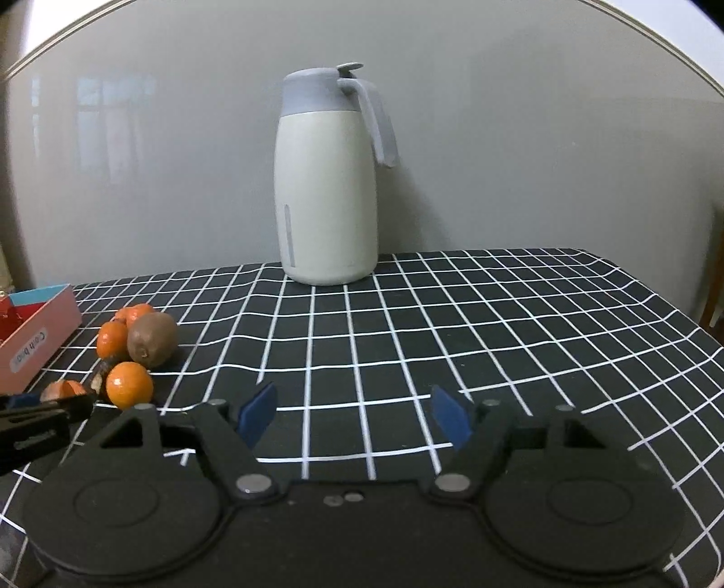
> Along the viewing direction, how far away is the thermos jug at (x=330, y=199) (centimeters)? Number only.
37.2
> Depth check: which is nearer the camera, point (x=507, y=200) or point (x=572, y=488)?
point (x=572, y=488)
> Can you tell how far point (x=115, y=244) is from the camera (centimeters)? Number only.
50.8
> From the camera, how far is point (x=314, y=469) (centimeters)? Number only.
18.5
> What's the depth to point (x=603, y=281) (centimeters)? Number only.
40.3
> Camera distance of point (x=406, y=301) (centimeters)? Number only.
37.7
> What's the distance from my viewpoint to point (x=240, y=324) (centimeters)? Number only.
33.8
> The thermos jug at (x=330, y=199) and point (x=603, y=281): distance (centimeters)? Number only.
41.0
